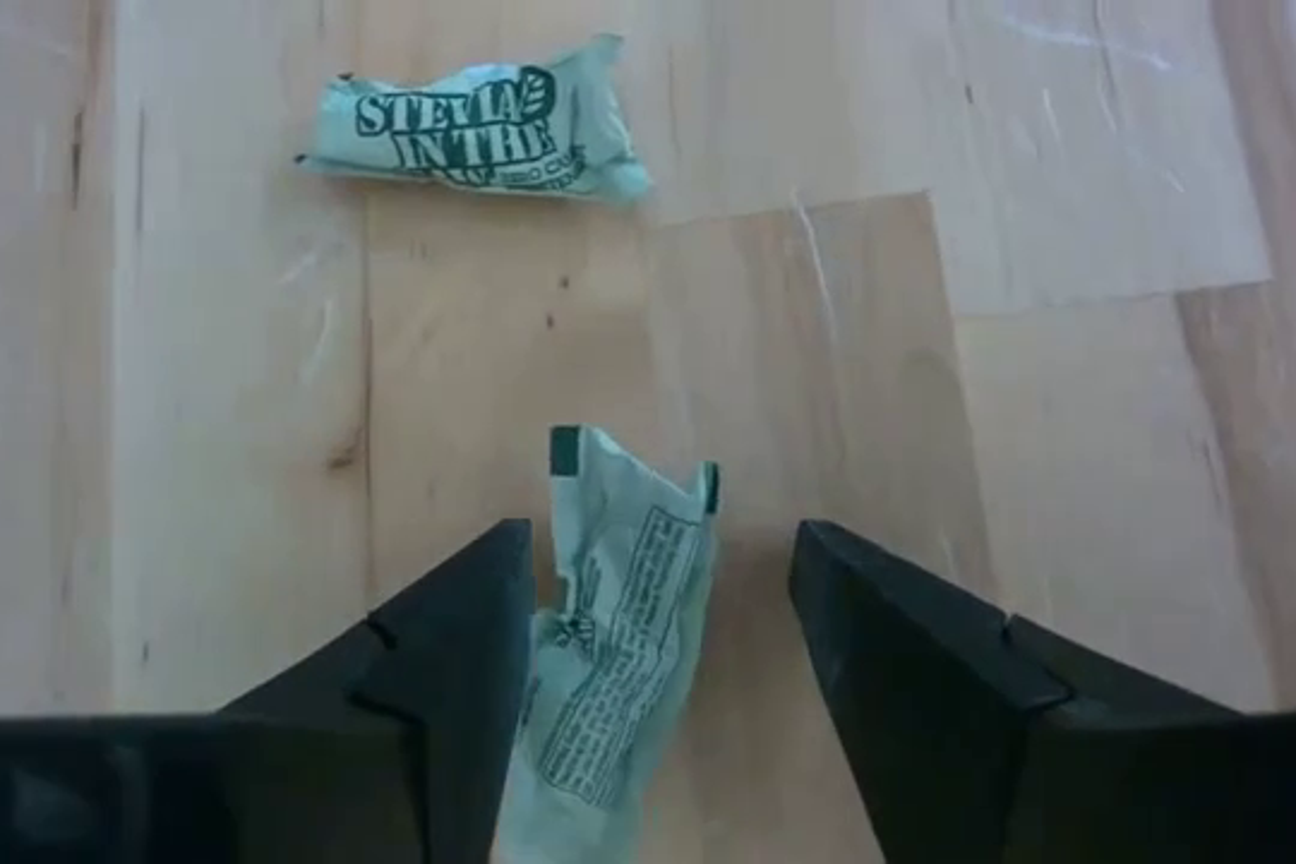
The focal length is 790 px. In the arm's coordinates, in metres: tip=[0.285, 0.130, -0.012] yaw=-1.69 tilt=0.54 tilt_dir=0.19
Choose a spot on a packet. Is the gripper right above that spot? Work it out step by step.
Packet: pixel (610, 630)
Spot straight below the gripper: (685, 561)
Gap right in the picture ≈ -0.008 m
Gap up in the picture ≈ -0.008 m
Picture right, in the arm's axes = (cos(yaw), sin(yaw)) = (cos(-1.69), sin(-1.69)) = (-0.119, -0.993)
Picture up, in the arm's axes = (-sin(yaw), cos(yaw)) = (0.993, -0.119)
Move = gap right × picture right + gap up × picture up = -0.008 × (-0.119, -0.993) + (-0.008) × (0.993, -0.119) = (-0.007, 0.009) m
Goal = tip + move = (0.285, 0.130) + (-0.007, 0.009) = (0.278, 0.139) m
Length of the move = √((-0.007)² + 0.009²) = 0.011 m
Lined up (within 0.02 m)? 0.011 < 0.02, so yes
